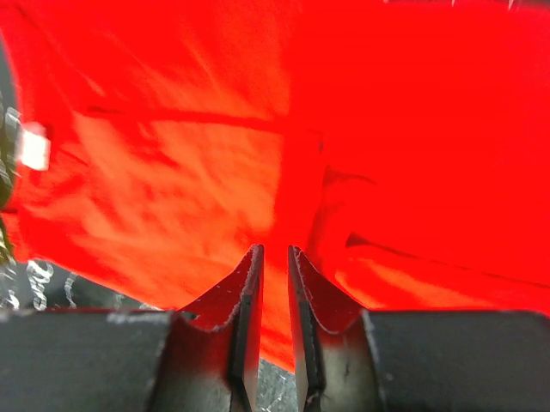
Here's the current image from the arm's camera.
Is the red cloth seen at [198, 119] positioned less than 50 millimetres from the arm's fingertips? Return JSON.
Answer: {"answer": false}
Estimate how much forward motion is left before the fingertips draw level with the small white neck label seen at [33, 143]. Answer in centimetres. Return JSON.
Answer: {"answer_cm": 9.8}
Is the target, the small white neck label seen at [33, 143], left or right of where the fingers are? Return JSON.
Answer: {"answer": "left"}
